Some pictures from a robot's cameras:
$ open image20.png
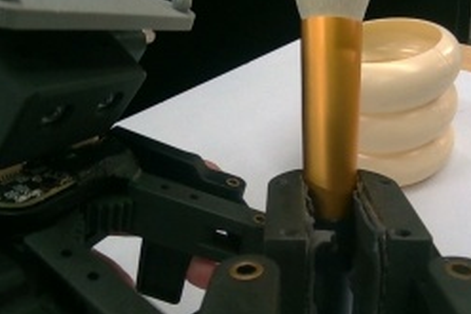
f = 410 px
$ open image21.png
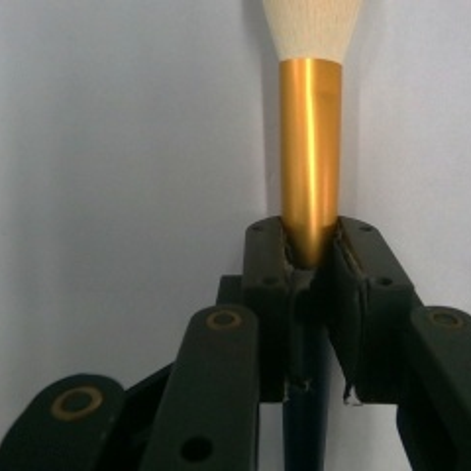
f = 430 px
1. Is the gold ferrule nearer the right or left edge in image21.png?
right
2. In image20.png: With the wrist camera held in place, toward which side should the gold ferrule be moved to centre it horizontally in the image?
left
